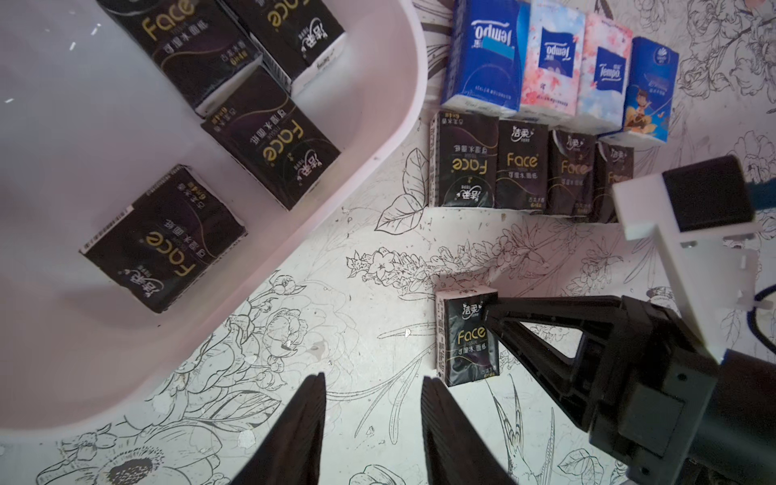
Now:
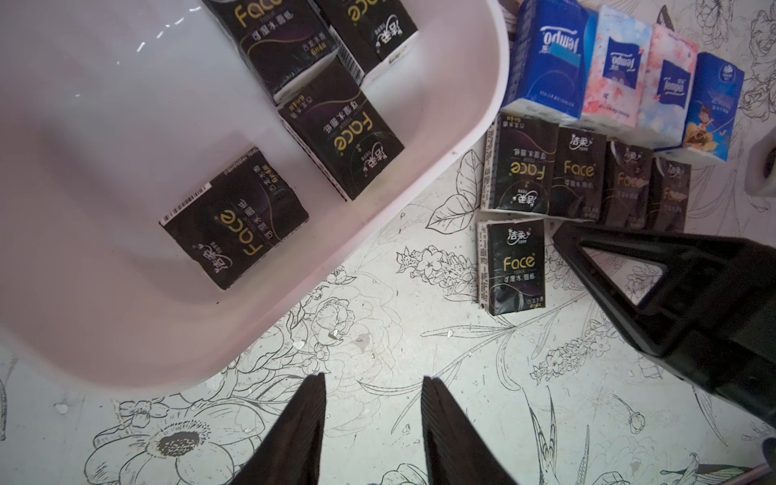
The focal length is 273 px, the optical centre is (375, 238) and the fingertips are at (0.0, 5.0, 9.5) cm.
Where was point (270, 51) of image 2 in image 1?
[185, 64]
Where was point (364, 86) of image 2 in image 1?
[296, 92]
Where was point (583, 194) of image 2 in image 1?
[528, 185]
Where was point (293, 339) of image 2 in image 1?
[244, 354]
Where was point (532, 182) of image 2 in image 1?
[475, 177]
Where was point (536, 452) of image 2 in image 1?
[503, 439]
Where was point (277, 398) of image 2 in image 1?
[232, 415]
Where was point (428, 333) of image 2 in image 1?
[385, 335]
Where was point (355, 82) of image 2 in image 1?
[283, 89]
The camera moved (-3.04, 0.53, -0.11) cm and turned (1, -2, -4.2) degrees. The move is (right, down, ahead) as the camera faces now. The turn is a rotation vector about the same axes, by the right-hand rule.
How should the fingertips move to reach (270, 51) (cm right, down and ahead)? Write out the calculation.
In image 1: (185, 64)
Lens distortion: small
With the camera's turn undone = (185, 64) rotated by (-1, 2, 4.2) degrees = (213, 62)
Disparity in x = 213 - 270 = -57 px
Pixels from centre = 213 - 375 = -162 px
Depth = (focal length × move right - pixels from centre × move ahead) / disparity = (273 × (-3.04) - (-162) × (-0.11)) / (-57) = (-829.92 - 17.82) / (-57) = -847.74 / (-57) = 14.9 cm
Right of the camera ≈ -5.7 cm
Down from the camera ≈ -9.5 cm
From the fingertips = (right, down, depth) - fingertips = (-5.7, -9.5, 14.9) - (0.0, 5.0, 9.5) = (-5.7, -14.5, 5.4) cm
Is that point where the fingertips would close? no
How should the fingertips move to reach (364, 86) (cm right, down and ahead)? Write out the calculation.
In image 1: (296, 92)
Lens distortion: small
With the camera's turn undone = (296, 92) rotated by (-1, 2, 4.2) degrees = (317, 94)
Disparity in x = 317 - 364 = -47 px
Pixels from centre = 317 - 375 = -58 px
Depth = (focal length × move right - pixels from centre × move ahead) / disparity = (273 × (-3.04) - (-58) × (-0.11)) / (-47) = (-829.92 - 6.38) / (-47) = -836.3 / (-47) = 17.8 cm
Right of the camera ≈ -0.7 cm
Down from the camera ≈ -9.3 cm
From the fingertips = (right, down, depth) - fingertips = (-0.7, -9.3, 17.8) - (0.0, 5.0, 9.5) = (-0.7, -14.3, 8.3) cm
Is that point where the fingertips would close? no
